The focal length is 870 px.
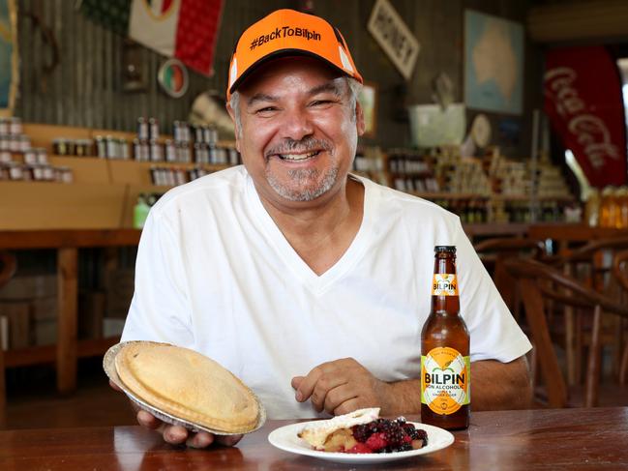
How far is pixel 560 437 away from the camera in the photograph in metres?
1.18

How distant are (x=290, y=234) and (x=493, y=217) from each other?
363 inches

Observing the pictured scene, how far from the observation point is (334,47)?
175 centimetres

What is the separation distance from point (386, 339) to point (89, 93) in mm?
5520

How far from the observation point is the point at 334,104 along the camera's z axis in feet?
5.96

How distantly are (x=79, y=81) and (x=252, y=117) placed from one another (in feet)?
17.2

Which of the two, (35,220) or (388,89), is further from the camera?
(388,89)

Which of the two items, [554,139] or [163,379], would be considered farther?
[554,139]

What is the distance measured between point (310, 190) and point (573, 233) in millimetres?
5229

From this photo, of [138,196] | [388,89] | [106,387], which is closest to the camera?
[106,387]

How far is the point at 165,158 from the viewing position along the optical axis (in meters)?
7.37

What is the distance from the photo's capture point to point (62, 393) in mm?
5305

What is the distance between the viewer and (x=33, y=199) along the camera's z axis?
6.14 meters

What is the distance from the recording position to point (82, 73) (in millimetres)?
6727

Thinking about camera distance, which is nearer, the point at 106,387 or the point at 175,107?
the point at 106,387

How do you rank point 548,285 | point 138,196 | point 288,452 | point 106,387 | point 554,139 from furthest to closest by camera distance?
point 554,139, point 138,196, point 106,387, point 548,285, point 288,452

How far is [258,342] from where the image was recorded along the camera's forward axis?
171cm

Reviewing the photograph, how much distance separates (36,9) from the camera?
6.32 meters

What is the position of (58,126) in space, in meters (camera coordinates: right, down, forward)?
(-1.91, -0.82, 6.52)

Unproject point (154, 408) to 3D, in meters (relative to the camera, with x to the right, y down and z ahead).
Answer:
(-0.20, 0.22, 1.11)

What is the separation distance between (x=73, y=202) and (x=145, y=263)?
15.9 ft

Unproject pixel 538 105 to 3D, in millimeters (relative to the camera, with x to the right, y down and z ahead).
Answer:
(3320, -1917, 12875)

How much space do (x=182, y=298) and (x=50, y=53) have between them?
519cm
